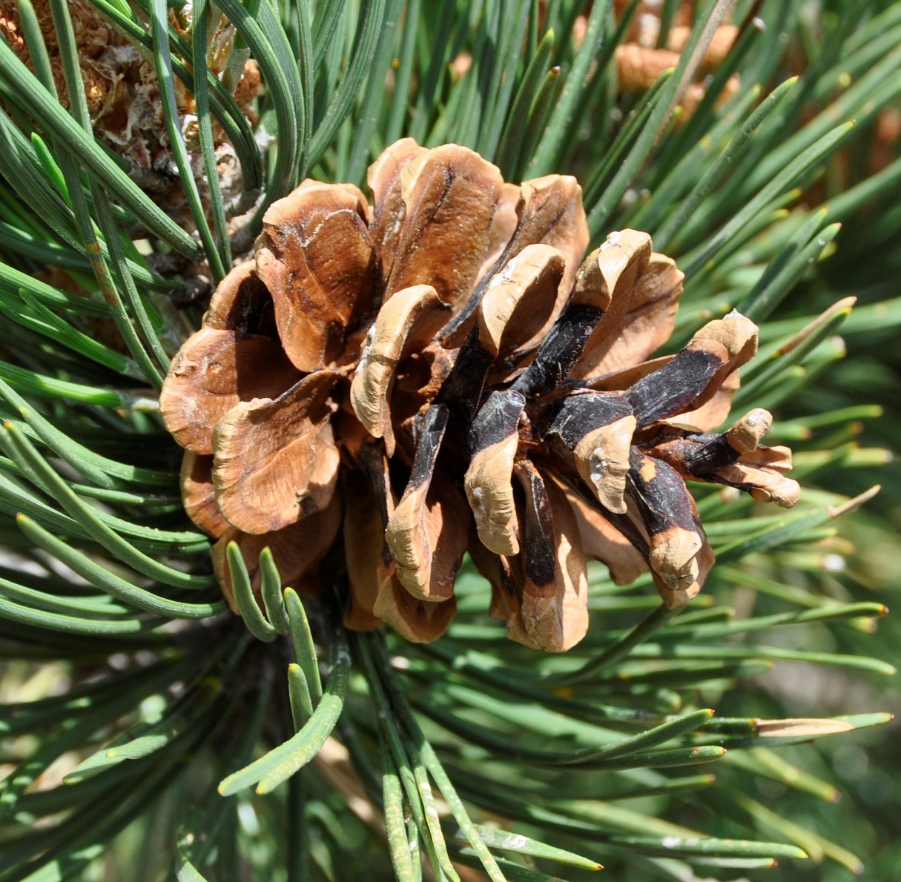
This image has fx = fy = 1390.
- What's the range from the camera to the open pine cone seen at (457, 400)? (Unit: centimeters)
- It's 13.6 centimeters away.
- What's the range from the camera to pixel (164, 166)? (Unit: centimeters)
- It's 14.1 centimeters away.
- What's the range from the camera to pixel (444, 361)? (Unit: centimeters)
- It's 14.1 centimeters away.
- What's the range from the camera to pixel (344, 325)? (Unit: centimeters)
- It's 14.1 centimeters away.
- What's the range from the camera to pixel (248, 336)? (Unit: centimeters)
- It's 13.4 centimeters away.
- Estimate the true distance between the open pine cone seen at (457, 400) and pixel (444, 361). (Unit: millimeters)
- Approximately 6 millimeters.
